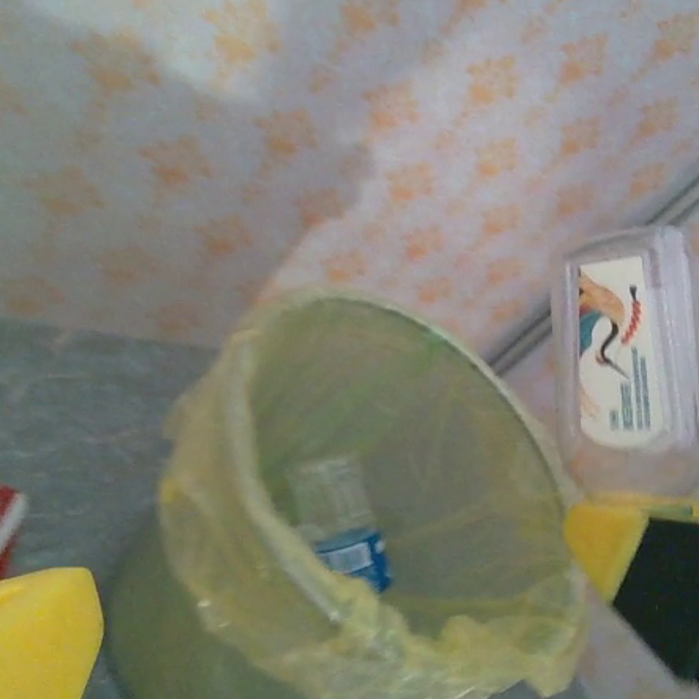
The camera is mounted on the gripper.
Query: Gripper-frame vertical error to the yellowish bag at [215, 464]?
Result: down: 9.9 cm
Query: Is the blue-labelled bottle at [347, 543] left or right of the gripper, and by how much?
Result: left: 4.4 cm
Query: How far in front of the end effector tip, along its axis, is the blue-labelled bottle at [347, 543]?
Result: about 31.4 cm
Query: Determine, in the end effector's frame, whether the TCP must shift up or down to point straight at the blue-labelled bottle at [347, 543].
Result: down
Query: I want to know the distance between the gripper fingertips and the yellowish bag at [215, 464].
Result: about 21.0 cm
